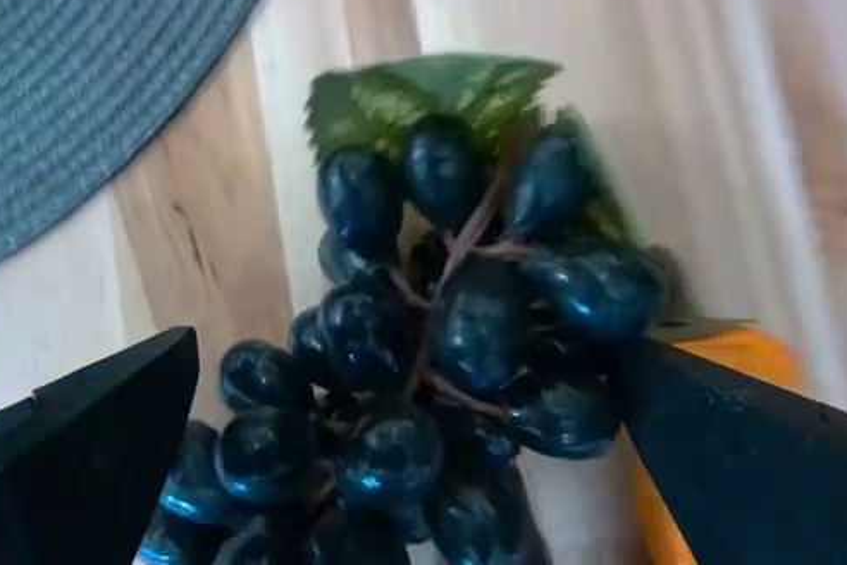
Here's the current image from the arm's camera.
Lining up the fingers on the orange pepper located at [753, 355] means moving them 6.4 cm to the right and 0.2 cm up.
